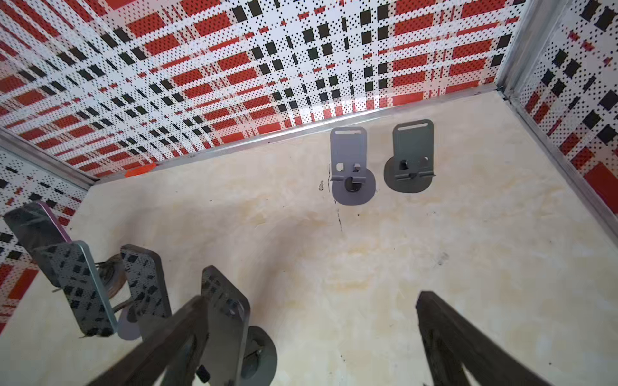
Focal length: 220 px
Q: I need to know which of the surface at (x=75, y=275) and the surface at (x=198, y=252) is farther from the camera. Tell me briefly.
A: The surface at (x=198, y=252) is the farther one.
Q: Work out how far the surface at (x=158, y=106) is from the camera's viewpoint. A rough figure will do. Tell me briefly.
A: About 54 centimetres.
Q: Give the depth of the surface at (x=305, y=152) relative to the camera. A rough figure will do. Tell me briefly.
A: The depth is 50 centimetres.
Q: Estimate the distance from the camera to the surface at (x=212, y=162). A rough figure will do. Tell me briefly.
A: Looks like 57 centimetres.
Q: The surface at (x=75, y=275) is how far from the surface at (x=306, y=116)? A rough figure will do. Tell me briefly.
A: Roughly 51 centimetres in a straight line.
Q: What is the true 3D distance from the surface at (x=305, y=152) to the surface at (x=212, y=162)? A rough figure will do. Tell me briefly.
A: It's about 26 centimetres.
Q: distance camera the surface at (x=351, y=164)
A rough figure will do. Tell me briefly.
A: About 36 centimetres from the camera.
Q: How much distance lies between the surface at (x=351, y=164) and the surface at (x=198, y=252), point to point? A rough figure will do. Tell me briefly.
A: I'd say 35 centimetres.
